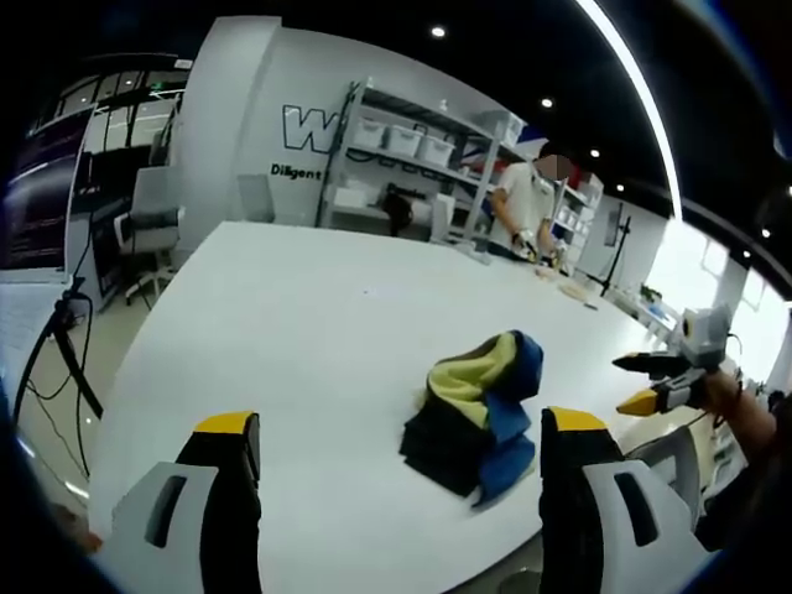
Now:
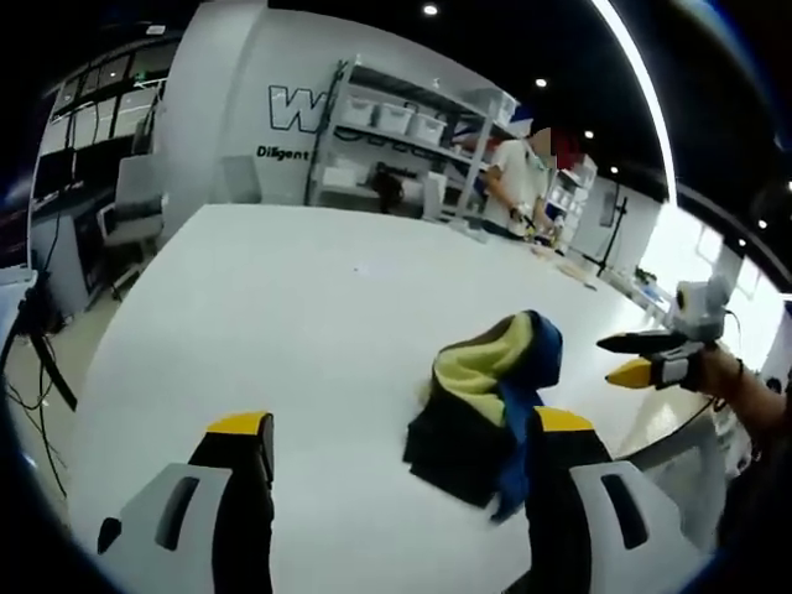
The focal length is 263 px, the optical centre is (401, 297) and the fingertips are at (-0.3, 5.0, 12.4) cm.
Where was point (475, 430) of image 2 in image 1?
[462, 430]
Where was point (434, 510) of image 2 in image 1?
[422, 498]
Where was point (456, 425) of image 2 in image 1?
[446, 426]
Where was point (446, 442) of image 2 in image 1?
[436, 439]
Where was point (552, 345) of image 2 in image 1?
[533, 361]
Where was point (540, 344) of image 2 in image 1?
[522, 360]
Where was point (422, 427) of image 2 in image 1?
[417, 427]
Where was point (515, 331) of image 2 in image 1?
[500, 348]
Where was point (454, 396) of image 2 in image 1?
[445, 402]
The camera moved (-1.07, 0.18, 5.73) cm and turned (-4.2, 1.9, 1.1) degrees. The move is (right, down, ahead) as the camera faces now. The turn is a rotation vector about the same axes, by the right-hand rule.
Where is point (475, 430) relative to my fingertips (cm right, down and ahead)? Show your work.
Same point in image 1: (462, 430)
Lens distortion: large, but it has little effect on this depth
With the camera's turn undone = (462, 430) rotated by (4.2, -1.9, -1.1) degrees = (453, 405)
Disparity in y = 405 - 430 = -25 px
Pixels from centre = 405 - 297 = 108 px
Depth = (focal length × move down - pixels from centre × move ahead) / disparity = (263 × 0.18 - 108 × 5.73) / (-25) = (47.34 - 618.84) / (-25) = -571.5 / (-25) = 22.9 cm
Right of the camera ≈ 7.3 cm
Down from the camera ≈ 13.1 cm
From the fingertips = (right, down, depth) - fingertips = (7.3, 13.1, 22.9) - (-0.3, 5.0, 12.4) = (7.6, 8.1, 10.5) cm
Between the fingers? no
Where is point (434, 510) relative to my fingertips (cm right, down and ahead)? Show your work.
Same point in image 1: (422, 498)
Lens distortion: too large to triangulate
Depth ≈ 18.0 cm
Right of the camera ≈ 3.0 cm
Down from the camera ≈ 19.5 cm
From the fingertips = (right, down, depth) - fingertips = (3.0, 19.5, 18.0) - (-0.3, 5.0, 12.4) = (3.3, 14.5, 5.6) cm
Between the fingers? no
